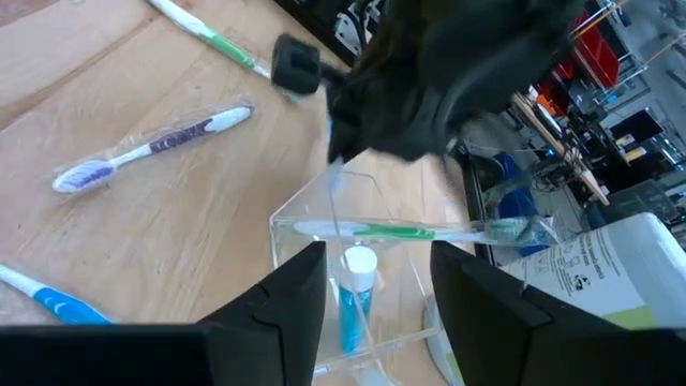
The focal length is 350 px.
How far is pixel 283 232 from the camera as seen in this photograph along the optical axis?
0.290m

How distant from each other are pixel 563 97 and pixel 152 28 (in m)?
4.188

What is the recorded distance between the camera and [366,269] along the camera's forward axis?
0.216 meters

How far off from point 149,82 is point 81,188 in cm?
11.4

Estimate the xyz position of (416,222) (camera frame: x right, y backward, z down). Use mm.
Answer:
(90, -438, 34)

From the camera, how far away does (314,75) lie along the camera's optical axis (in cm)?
25.4

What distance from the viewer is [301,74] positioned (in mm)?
250

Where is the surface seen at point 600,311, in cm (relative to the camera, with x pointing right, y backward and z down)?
(17.9, -24.1, 8.1)

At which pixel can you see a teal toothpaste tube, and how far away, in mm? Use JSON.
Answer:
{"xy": [354, 300], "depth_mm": 227}

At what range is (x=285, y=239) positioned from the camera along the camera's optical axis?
0.288 m

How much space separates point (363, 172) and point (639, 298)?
27.2cm

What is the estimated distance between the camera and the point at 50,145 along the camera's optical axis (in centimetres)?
20.5

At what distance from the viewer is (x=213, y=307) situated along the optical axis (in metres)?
0.222

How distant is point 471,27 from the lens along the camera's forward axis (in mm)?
162

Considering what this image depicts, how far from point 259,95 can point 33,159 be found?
0.200 metres

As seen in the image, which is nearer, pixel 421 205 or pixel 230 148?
pixel 230 148

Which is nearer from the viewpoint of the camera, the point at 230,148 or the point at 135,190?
the point at 135,190

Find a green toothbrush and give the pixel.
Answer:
(397,229)

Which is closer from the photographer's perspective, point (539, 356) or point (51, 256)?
point (539, 356)
